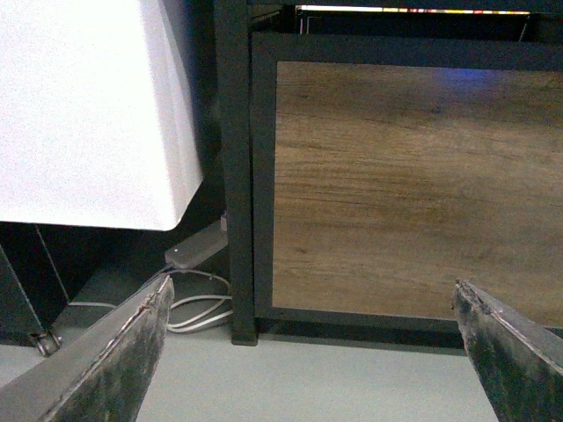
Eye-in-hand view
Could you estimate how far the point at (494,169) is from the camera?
17.2 inches
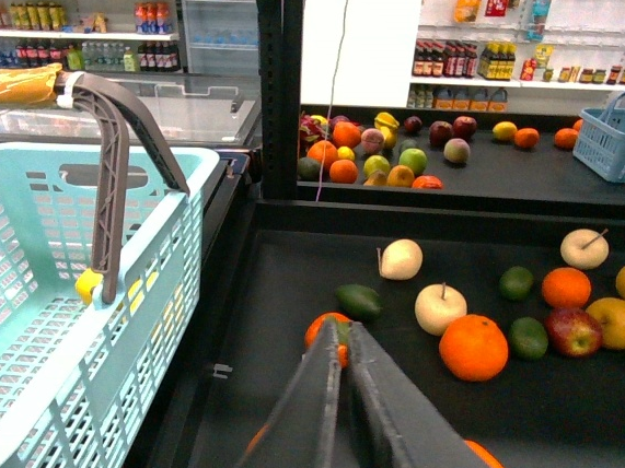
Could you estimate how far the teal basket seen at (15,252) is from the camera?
20.2 inches
